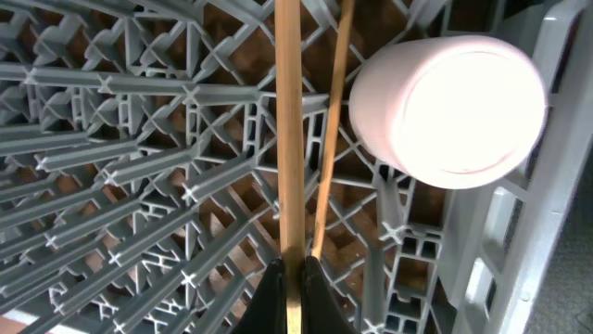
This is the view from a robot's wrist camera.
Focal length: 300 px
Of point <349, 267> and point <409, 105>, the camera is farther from point <349, 267>.
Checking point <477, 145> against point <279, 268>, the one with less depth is point <279, 268>.
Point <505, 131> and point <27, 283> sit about 37.9 cm from each other.
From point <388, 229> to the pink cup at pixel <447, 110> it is 5.8 cm.
